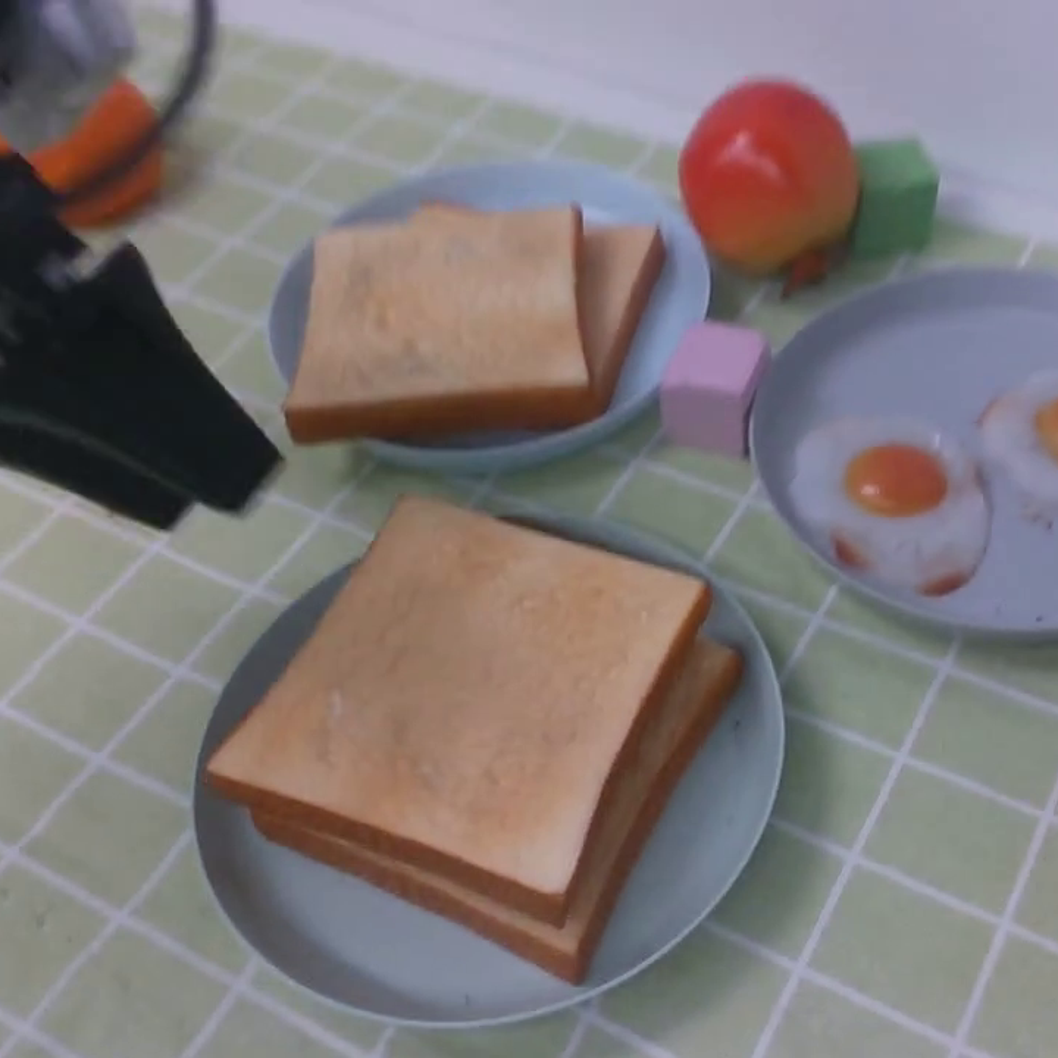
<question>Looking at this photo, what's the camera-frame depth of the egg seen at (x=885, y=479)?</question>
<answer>Roughly 19.5 in.</answer>
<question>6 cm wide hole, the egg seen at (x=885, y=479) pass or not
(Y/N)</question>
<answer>N.</answer>
